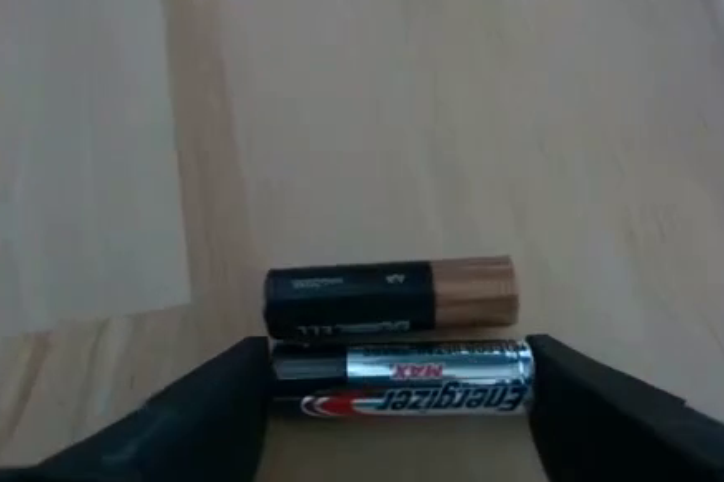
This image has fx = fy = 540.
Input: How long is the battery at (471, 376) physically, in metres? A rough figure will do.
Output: Approximately 0.04 metres
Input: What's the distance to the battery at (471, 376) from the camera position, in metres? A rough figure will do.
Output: Approximately 0.09 metres
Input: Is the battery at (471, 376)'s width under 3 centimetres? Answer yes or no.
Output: Yes
